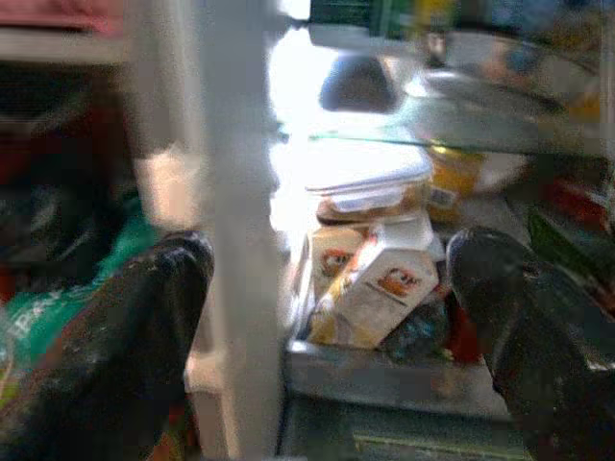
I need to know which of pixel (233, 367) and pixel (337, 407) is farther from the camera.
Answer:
Pixel (337, 407) is further.
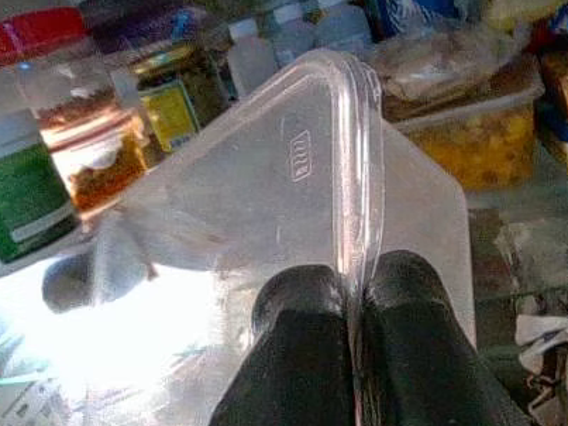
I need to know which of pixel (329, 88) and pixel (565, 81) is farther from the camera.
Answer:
Pixel (565, 81) is further.
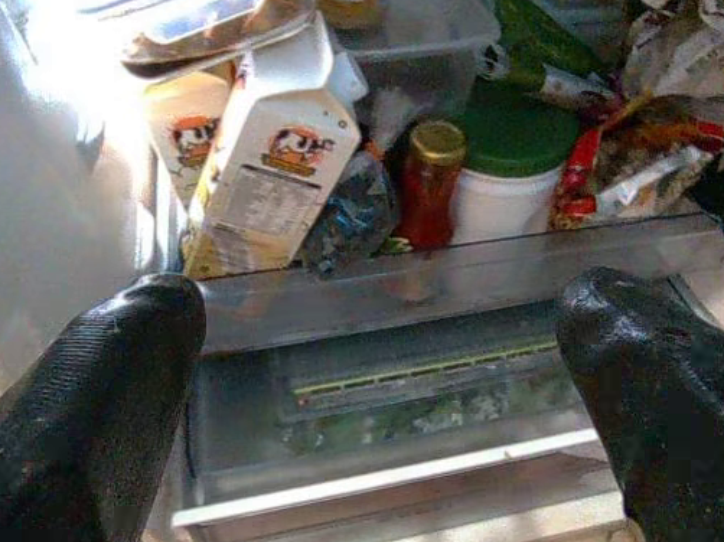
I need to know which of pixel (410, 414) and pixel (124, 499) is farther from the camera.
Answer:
Pixel (410, 414) is further.
